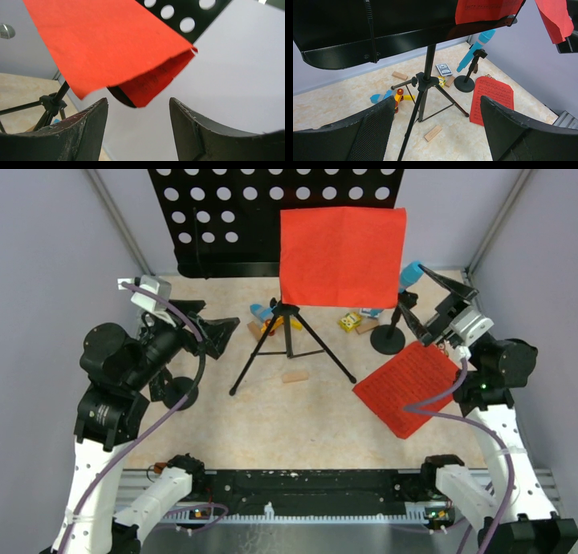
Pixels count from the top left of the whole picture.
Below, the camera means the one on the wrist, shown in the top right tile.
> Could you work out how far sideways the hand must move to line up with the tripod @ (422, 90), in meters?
left: 0.041 meters
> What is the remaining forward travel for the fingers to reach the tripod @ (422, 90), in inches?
5.7 inches
